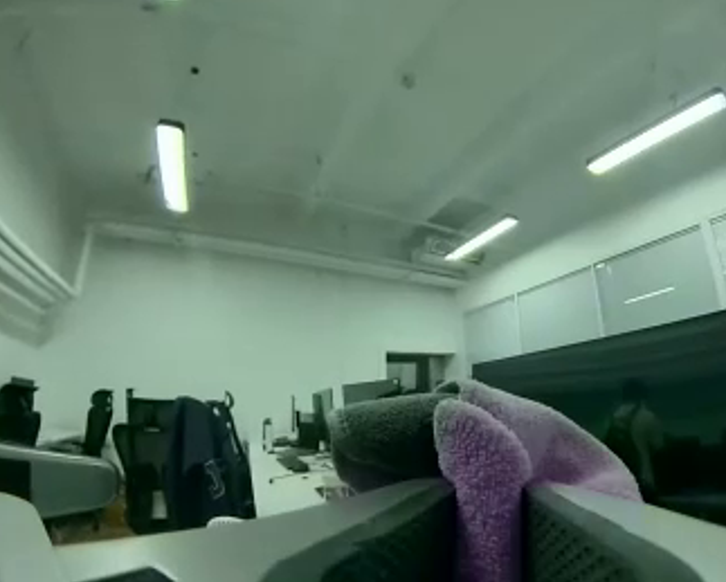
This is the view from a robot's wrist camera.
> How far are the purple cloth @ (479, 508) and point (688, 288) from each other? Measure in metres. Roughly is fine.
3.5 m
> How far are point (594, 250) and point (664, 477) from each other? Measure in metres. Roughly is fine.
3.7 m
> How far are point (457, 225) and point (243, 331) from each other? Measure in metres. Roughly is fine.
3.3 m
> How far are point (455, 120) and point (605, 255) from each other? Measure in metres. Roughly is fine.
2.2 m
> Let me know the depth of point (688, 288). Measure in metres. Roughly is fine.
2.2 m
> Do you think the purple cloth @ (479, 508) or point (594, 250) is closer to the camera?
the purple cloth @ (479, 508)
